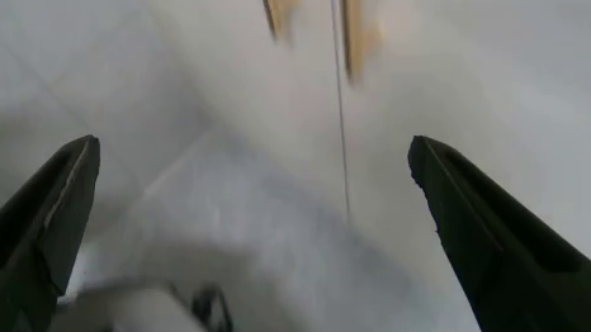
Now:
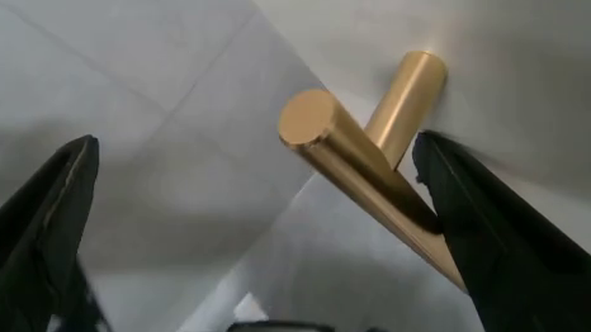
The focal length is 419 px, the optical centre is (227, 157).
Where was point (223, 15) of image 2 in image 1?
[112, 7]
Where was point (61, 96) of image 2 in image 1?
out of view
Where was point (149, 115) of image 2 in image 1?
[26, 83]
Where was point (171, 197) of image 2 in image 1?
[33, 169]
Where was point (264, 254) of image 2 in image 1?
[114, 238]
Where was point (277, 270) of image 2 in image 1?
[125, 253]
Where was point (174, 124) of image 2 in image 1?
[49, 97]
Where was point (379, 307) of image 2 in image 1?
[213, 281]
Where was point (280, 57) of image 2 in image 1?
[155, 55]
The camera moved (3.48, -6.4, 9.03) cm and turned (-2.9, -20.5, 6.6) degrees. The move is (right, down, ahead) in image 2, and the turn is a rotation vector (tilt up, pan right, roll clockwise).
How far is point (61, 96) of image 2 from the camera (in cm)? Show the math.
Same point in image 1: out of view, so can't triangulate
Depth by eye ≈ 53.6 cm
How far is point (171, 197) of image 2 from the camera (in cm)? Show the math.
Same point in image 1: (33, 169)
Lens distortion: small
With the camera's turn undone = (33, 169) rotated by (2.9, 20.5, -6.6) degrees = (196, 160)
Parallax in y = 160 - 197 = -37 px
Pixels from centre = 160 - 157 = 3 px
Depth = (focal length × move down - pixels from centre × move ahead) / parallax = (419 × (-6.4) - 3 × 9.03) / (-37) = (-2681.6 - 27.09) / (-37) = -2708.69 / (-37) = 73.2 cm
